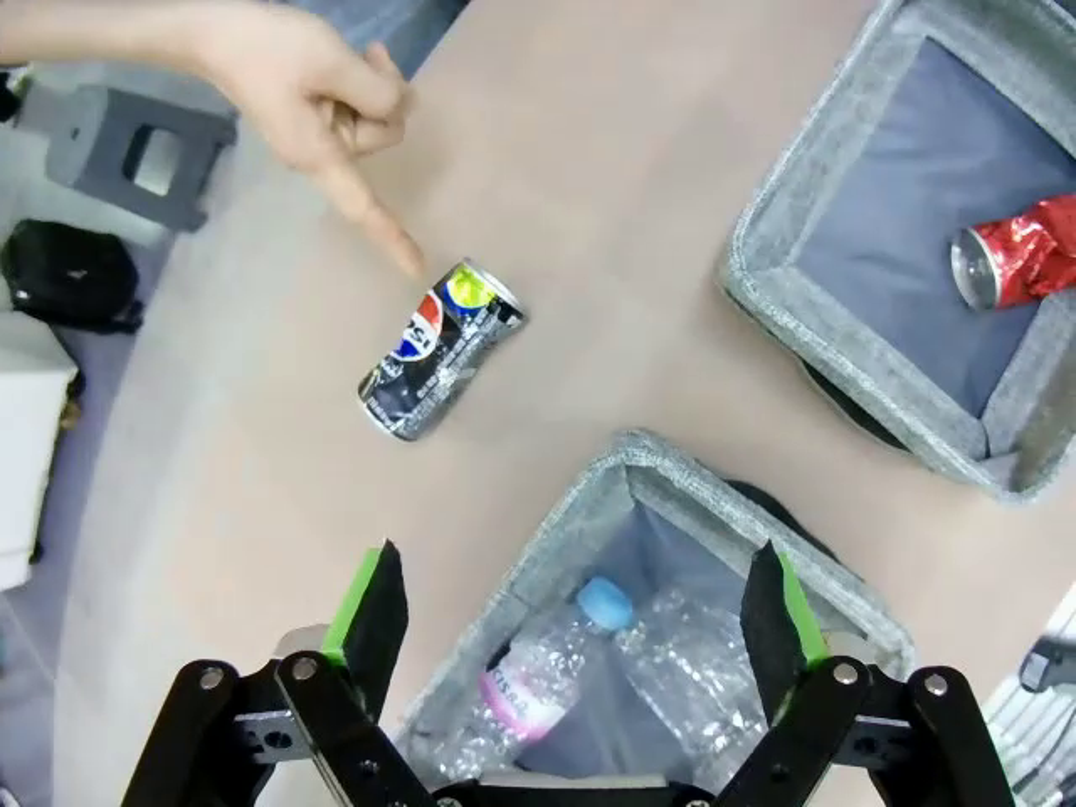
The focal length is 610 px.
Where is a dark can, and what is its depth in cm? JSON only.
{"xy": [441, 348], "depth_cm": 36.3}
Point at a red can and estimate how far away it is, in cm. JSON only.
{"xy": [1016, 253], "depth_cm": 29.5}
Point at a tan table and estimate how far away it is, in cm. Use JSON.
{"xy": [219, 557], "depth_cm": 44.1}
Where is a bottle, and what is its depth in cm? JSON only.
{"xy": [543, 683], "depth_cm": 37.1}
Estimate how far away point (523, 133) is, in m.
0.39
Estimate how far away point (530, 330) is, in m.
0.40
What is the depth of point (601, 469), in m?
0.33
